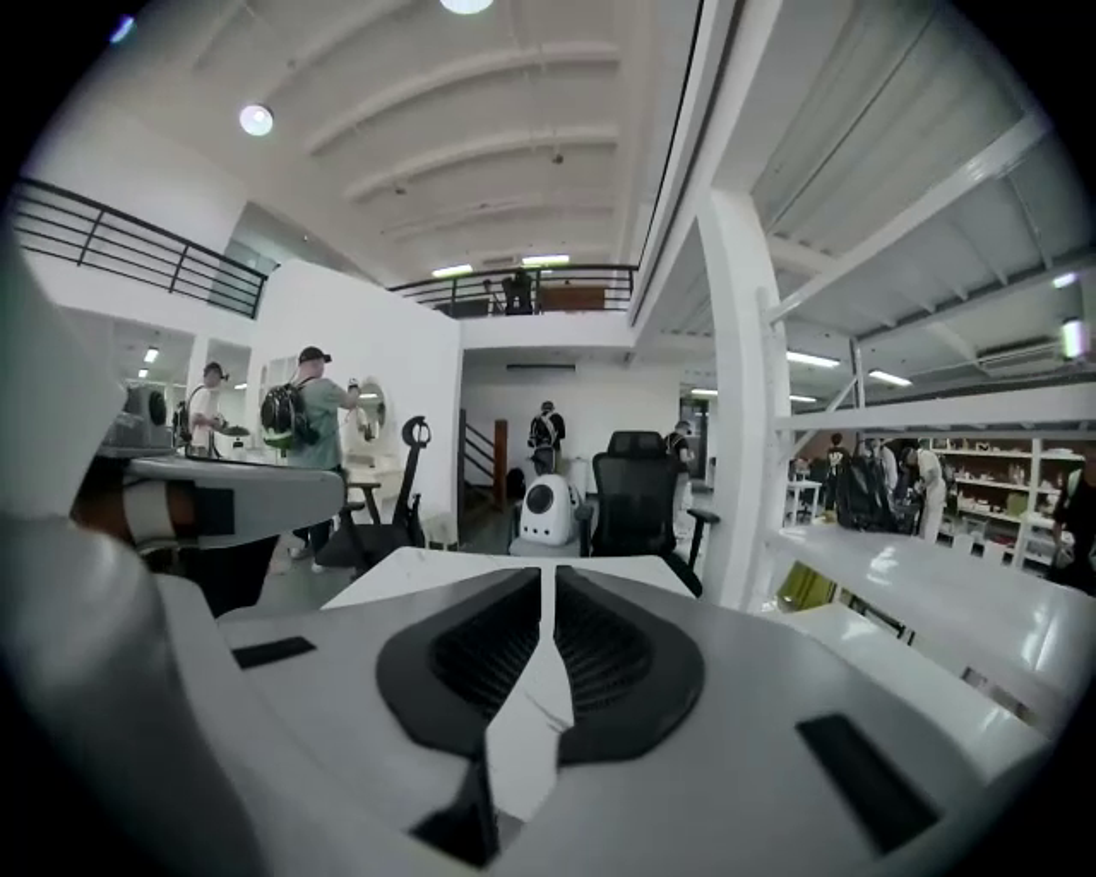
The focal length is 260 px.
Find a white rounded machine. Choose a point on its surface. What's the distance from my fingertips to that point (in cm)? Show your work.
Where the fingertips would meet: at (537, 562), depth ≈ 10.7 cm
White rounded machine: at (545, 509), depth ≈ 143.3 cm
Ahead = object depth - fingertip depth = 143.3 - 10.7 = 132.6 cm
Right of the fingertips ≈ -3.7 cm
Down from the fingertips ≈ 33.5 cm
Distance = √(ahead² + right² + down²) = √(132.6² + (-3.7)² + 33.5²) = 136.8 cm
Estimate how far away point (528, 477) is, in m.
4.593
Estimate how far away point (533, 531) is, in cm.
141.0
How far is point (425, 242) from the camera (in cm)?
511.9
